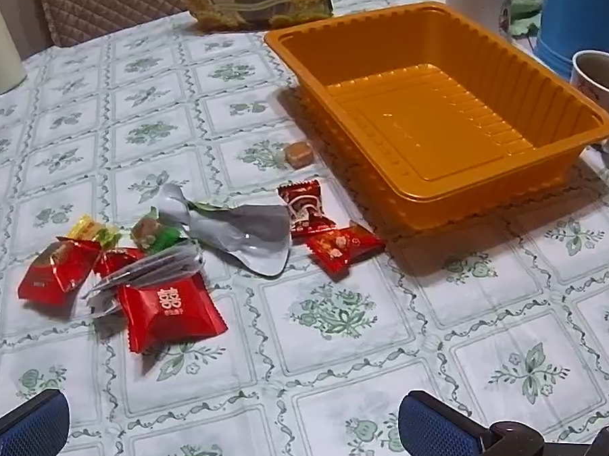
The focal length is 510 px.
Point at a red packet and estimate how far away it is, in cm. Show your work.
Pixel: (173, 311)
Edge pixels: (166, 283), (179, 341)
Span in the image = √((179 - 166)² + (341 - 283)²) = 59 px
Actual span ≈ 3.8 cm
Depth = focal length · actual span / span in the image = 510 · 3.8 / 59 = 32.8 cm
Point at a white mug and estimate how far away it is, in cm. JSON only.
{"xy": [597, 69], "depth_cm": 36.8}
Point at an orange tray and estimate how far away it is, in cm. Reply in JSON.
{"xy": [447, 121], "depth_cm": 42.4}
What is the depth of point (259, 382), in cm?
29.7
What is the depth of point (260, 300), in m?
0.34
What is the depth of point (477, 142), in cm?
40.0
